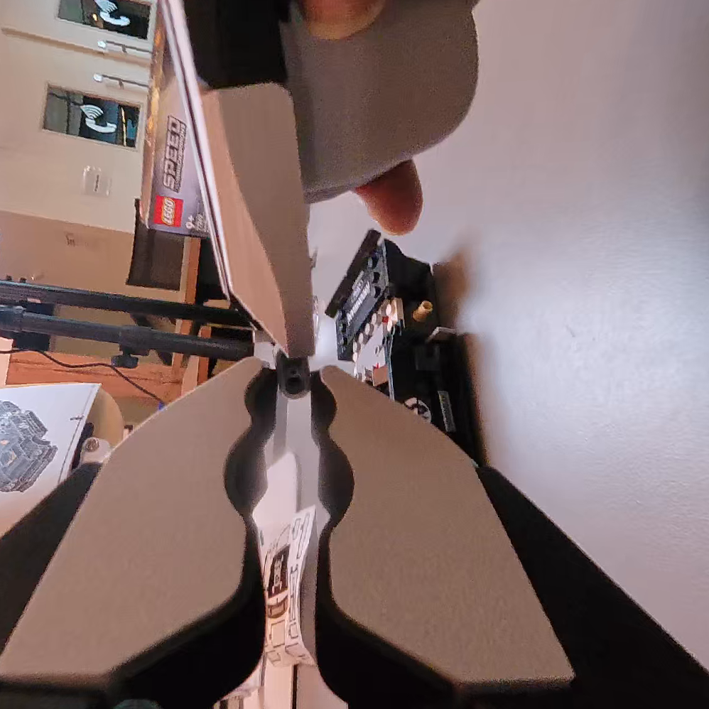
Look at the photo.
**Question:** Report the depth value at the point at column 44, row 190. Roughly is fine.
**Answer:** 470 cm, roughly.

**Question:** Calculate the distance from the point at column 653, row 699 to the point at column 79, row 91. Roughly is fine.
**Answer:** Around 599 cm, point to point.

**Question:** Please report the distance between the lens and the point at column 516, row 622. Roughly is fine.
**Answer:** Roughly 7 cm.

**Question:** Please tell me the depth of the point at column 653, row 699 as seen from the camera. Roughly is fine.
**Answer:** That's 6 cm.

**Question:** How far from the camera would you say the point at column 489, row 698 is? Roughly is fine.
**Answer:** The camera is 6 cm from the point at column 489, row 698.

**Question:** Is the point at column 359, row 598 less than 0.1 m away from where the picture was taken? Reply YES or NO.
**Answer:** YES

